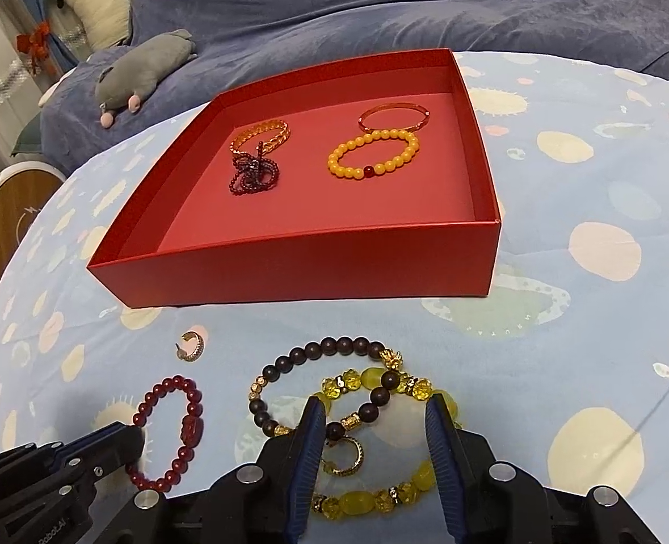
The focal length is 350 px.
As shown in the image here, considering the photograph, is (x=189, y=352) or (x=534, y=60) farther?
(x=534, y=60)

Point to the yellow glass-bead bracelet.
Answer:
(375,498)

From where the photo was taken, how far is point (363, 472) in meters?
0.12

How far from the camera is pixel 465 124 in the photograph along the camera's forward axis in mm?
211

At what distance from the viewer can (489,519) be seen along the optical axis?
0.06 meters

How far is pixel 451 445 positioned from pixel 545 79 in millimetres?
393

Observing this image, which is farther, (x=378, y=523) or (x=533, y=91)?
(x=533, y=91)

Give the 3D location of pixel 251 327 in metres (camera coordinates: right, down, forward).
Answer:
(-0.046, 0.029, 0.186)

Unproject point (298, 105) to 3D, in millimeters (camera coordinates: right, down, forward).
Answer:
(-41, -172, 335)

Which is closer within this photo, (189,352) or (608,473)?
(608,473)

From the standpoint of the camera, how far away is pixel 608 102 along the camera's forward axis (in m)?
0.25

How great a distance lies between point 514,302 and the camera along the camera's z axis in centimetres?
15.2

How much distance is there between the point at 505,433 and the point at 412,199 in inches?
5.71

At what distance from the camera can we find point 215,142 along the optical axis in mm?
335

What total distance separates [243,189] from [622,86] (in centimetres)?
43.4

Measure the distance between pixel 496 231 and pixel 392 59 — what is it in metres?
0.24

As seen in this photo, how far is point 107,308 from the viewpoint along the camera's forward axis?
0.24 metres

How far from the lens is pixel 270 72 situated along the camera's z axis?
0.79 m
